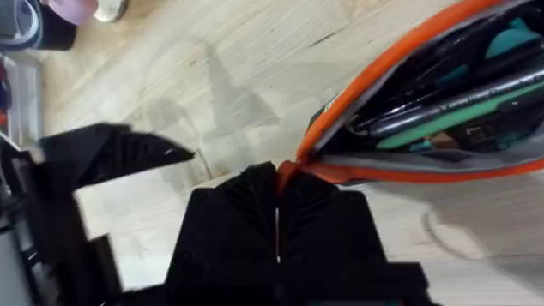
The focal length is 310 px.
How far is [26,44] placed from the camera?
0.500 meters

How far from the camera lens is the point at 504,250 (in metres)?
0.254

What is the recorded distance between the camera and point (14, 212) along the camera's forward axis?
0.699 feet

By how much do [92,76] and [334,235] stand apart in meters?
0.534

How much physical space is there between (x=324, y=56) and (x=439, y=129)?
128 mm

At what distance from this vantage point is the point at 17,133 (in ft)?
2.030

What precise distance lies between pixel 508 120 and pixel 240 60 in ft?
0.838

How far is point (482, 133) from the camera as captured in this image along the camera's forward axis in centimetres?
22.0

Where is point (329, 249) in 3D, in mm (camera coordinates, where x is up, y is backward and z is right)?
(-35, -116, 21)

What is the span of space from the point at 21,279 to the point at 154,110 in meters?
0.280

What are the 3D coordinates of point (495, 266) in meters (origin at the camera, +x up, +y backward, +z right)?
(-0.094, -0.260, 0.186)

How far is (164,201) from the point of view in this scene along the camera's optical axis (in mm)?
486

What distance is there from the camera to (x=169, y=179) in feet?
1.532

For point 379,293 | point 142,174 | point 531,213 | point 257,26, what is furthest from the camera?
point 142,174

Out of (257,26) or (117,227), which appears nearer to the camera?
(257,26)

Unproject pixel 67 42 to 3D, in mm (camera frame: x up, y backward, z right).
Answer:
(184, -520, -339)

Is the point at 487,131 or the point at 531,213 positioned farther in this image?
the point at 531,213

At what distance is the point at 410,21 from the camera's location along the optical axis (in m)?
0.254

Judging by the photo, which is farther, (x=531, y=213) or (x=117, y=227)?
(x=117, y=227)

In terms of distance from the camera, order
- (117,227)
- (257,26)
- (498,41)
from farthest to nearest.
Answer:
(117,227) > (257,26) > (498,41)

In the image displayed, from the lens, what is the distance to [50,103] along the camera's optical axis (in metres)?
0.616

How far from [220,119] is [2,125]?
498 millimetres

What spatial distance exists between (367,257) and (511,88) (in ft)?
0.584
